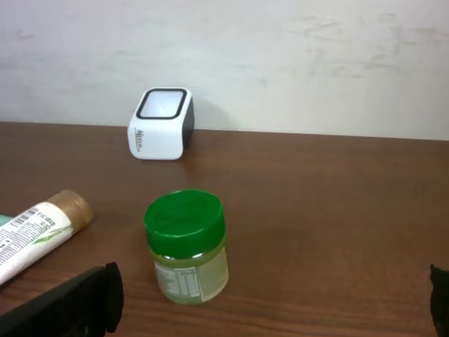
From the image, the width of the jar is estimated at 0.06 meters.
At its longest, the jar measures roughly 0.10 meters.
The distance separating the jar at pixel (185, 221) and the white tube at pixel (7, 250) is roughly 0.18 meters.
Looking through the camera, the jar is about 0.26 meters away.
